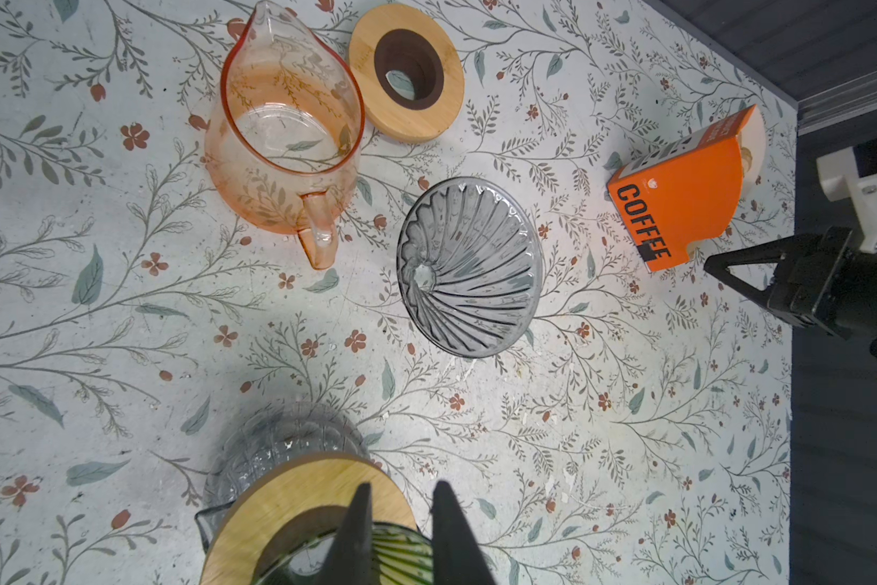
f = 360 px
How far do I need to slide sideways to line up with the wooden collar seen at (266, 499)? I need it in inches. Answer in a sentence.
To line the gripper up with the wooden collar seen at (266, 499), it needs to move 2.3 inches to the left.
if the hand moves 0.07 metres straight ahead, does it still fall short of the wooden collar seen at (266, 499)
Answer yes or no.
No.
